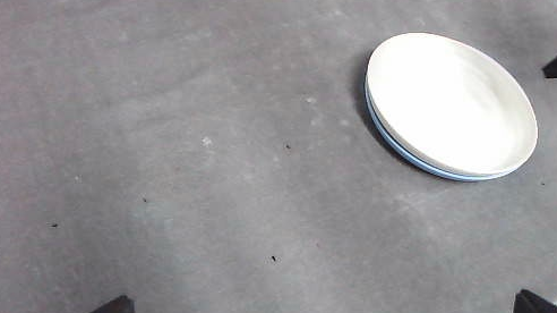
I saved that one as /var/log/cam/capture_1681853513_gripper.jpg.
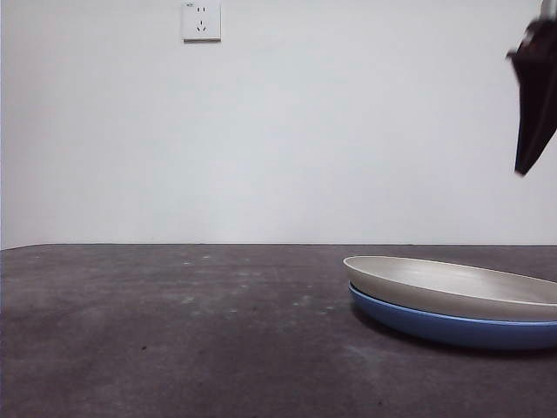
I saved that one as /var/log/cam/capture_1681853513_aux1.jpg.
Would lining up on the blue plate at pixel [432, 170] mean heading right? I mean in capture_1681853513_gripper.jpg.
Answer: Yep
